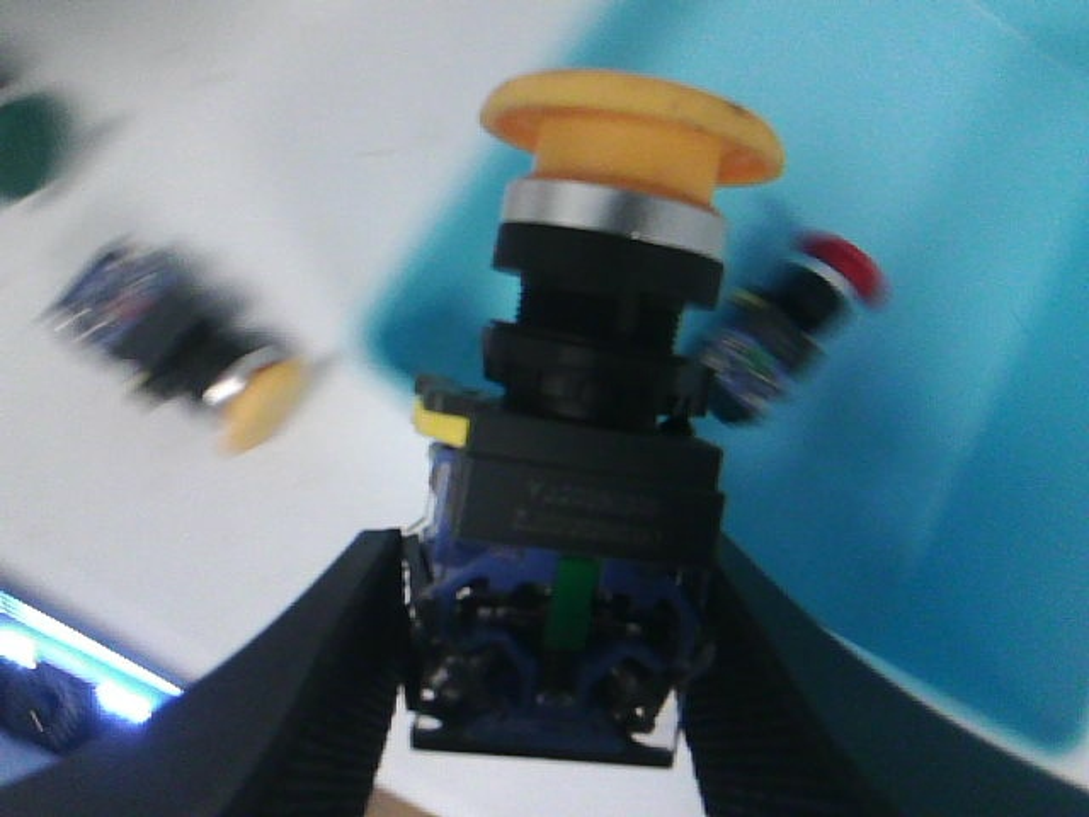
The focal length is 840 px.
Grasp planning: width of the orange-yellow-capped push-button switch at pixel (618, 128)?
1.2 centimeters
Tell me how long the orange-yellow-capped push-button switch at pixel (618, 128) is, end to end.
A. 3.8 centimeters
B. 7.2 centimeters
A
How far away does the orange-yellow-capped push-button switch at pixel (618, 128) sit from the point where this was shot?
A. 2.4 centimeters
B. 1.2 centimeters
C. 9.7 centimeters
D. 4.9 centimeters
C
